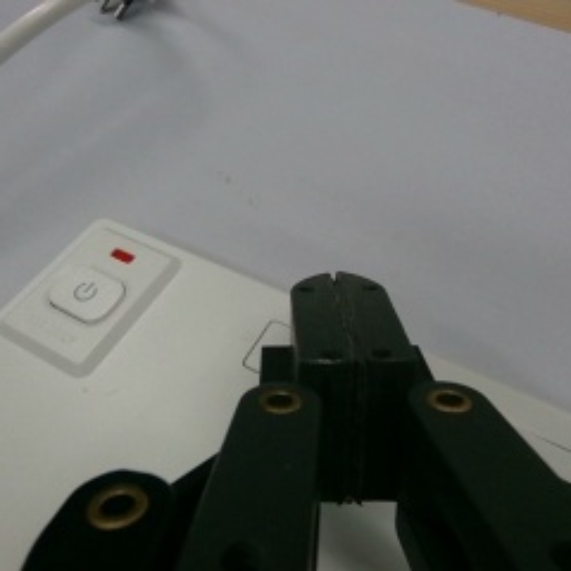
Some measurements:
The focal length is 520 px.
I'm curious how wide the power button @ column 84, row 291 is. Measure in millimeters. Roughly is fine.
About 13 millimeters
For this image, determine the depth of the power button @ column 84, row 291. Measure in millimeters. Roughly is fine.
About 127 millimeters
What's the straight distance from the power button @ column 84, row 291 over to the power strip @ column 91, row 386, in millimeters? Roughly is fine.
About 26 millimeters
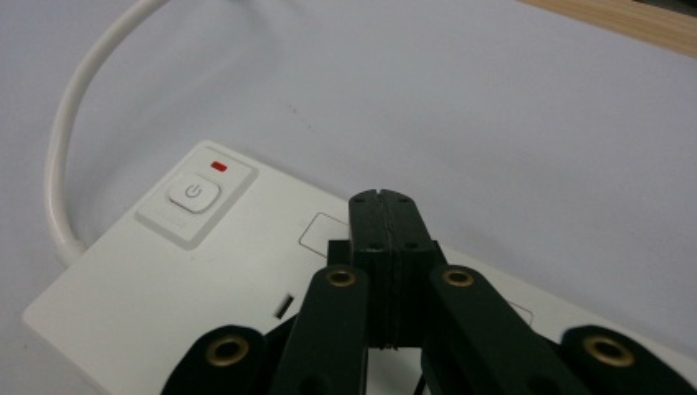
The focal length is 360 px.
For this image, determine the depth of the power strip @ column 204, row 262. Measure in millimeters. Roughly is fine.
About 115 millimeters
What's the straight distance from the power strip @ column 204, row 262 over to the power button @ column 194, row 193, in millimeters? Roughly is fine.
About 27 millimeters
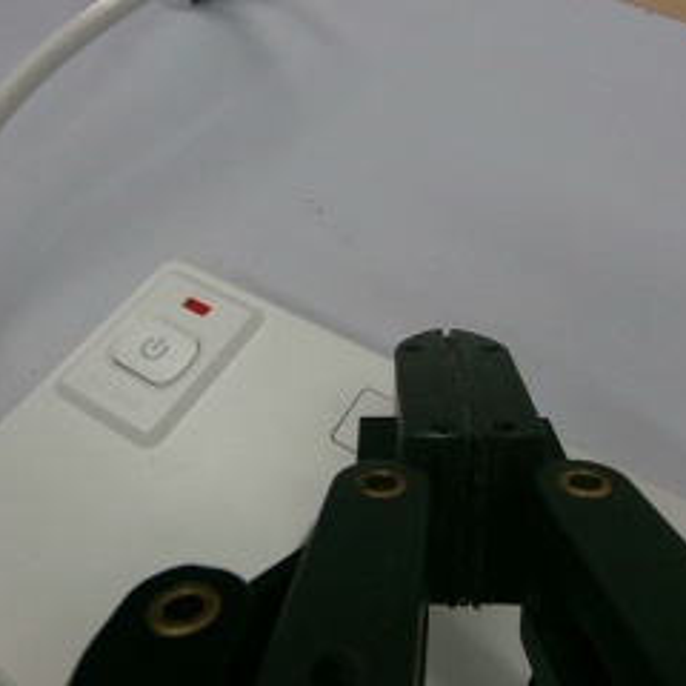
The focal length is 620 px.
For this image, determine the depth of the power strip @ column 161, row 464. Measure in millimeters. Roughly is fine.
About 120 millimeters
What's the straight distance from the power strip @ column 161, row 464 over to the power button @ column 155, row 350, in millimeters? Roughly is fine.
About 26 millimeters
